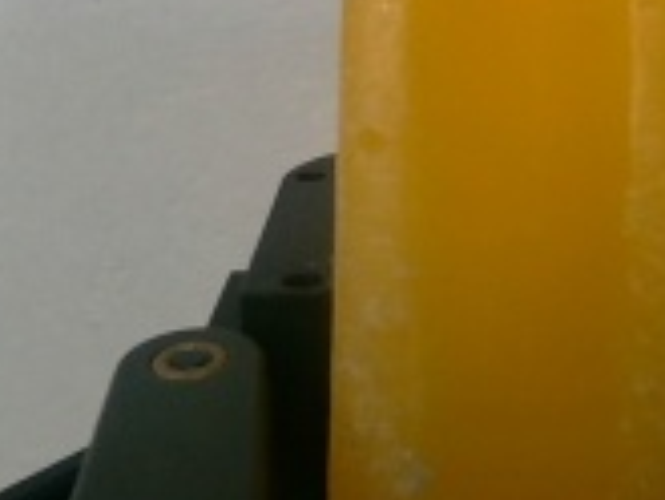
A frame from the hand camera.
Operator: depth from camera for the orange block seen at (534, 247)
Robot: Close to 2.8 inches.
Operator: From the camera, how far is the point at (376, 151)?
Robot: The depth is 3.0 inches.
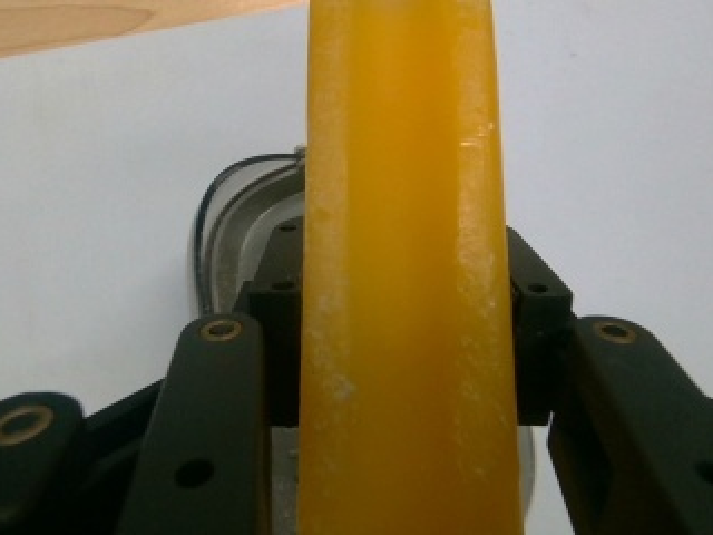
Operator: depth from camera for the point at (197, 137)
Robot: Close to 7.6 inches.
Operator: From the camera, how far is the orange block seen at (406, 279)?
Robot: The depth is 2.9 inches.
